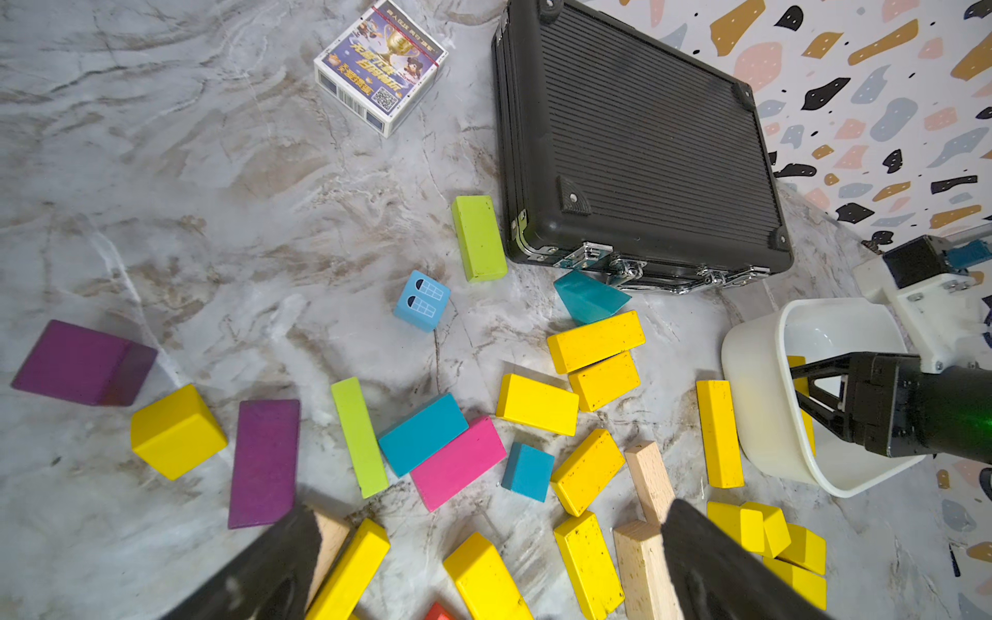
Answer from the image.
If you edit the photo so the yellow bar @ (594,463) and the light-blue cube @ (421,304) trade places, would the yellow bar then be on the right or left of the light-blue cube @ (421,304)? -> Left
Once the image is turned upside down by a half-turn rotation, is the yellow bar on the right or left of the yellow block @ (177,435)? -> Left
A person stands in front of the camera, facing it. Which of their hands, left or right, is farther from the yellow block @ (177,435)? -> Left
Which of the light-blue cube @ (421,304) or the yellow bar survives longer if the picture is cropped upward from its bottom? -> The light-blue cube
